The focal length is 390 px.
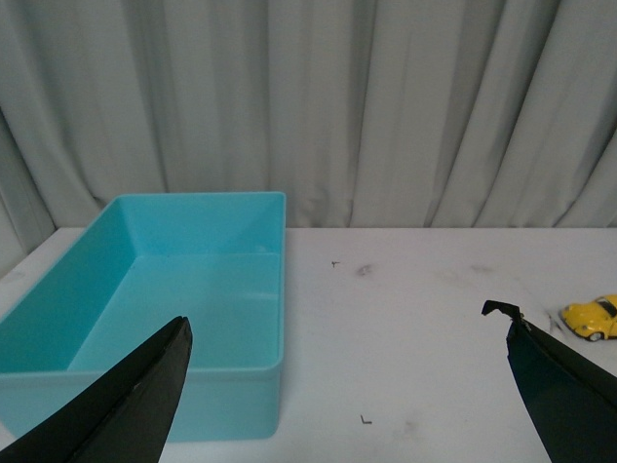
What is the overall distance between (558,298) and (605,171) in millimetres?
240

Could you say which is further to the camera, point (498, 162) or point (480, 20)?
point (498, 162)

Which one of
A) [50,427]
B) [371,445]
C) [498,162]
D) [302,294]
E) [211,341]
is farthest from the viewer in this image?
[498,162]

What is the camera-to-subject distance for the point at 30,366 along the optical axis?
36.4 cm

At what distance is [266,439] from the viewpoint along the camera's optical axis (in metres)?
0.342

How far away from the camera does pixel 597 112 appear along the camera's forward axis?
0.556 metres

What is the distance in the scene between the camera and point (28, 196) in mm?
588

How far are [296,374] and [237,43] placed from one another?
41.0cm

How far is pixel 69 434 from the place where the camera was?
62mm

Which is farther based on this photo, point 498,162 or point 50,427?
point 498,162

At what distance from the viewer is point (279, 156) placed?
0.574 m

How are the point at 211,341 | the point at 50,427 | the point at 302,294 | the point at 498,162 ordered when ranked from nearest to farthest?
the point at 50,427
the point at 211,341
the point at 302,294
the point at 498,162

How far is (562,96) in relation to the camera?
546 millimetres

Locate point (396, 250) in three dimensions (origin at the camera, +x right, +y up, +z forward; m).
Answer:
(0.140, -0.031, 0.623)

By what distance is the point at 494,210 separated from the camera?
0.635 meters

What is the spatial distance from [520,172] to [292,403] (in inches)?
19.11

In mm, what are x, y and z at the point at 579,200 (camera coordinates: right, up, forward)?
(448, 52, 640)

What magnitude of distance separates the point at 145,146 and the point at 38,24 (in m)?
0.188

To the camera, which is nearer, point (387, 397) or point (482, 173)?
point (387, 397)

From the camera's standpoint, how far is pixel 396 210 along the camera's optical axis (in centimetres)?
62.3

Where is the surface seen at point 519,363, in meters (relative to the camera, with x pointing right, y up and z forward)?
(0.052, -0.032, 0.094)

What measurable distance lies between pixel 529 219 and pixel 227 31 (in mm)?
545

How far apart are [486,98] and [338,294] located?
341 millimetres
